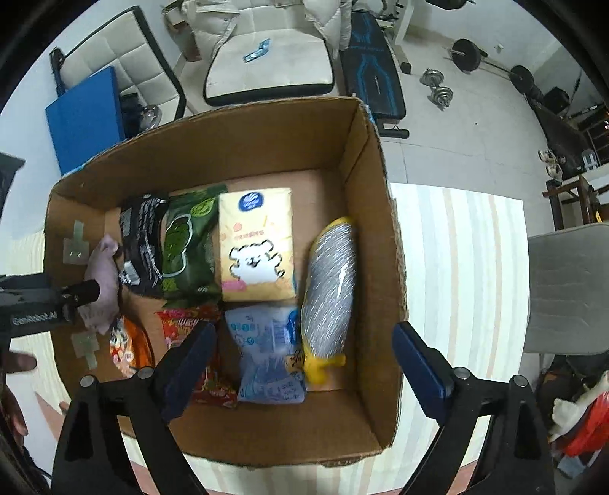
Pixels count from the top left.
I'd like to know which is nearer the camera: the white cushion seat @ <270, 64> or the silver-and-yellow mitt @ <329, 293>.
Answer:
the silver-and-yellow mitt
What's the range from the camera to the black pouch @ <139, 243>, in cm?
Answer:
about 19.5 centimetres
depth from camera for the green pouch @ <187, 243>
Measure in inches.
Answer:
about 6.8 inches
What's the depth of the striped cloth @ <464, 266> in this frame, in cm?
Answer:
about 22.7 centimetres
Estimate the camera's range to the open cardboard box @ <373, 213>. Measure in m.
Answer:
about 0.148 metres
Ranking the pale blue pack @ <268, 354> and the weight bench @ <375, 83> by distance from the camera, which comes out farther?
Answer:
the weight bench
